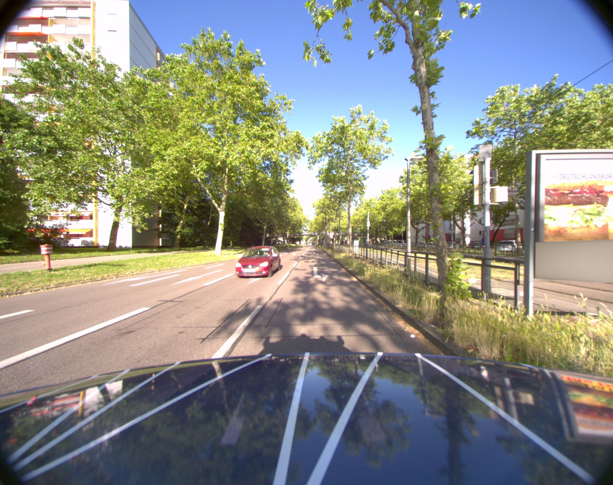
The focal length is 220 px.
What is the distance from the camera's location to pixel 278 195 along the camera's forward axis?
2405 centimetres

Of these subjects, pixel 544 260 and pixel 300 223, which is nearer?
pixel 544 260

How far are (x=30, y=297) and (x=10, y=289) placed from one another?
81 centimetres

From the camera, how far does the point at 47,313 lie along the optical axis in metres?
5.71

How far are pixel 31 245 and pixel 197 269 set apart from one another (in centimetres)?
1324

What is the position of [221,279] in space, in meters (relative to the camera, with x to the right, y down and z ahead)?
(-4.34, 1.71, 10.81)

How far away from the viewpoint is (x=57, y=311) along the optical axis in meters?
5.92

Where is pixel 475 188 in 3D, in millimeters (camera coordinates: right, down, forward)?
(4507, -1509, 5798)

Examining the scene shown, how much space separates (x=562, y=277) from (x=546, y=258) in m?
0.37

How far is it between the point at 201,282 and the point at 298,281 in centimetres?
451

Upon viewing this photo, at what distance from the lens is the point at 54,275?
9718 millimetres

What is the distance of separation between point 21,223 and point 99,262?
5.50 meters

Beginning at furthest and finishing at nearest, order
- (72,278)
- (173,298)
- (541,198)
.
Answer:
(72,278), (173,298), (541,198)

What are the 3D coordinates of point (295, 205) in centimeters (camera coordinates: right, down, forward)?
(-229, -694, 3851)

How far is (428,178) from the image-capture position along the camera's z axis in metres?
4.31

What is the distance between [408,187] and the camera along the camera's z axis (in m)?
7.88

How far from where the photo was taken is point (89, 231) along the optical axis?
35.5 meters

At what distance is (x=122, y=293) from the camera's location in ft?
26.4

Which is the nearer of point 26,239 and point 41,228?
point 26,239

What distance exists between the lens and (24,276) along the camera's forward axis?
9129 mm

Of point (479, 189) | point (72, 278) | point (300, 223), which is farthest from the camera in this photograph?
point (300, 223)

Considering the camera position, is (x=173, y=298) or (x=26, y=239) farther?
(x=26, y=239)

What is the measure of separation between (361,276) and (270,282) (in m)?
3.96
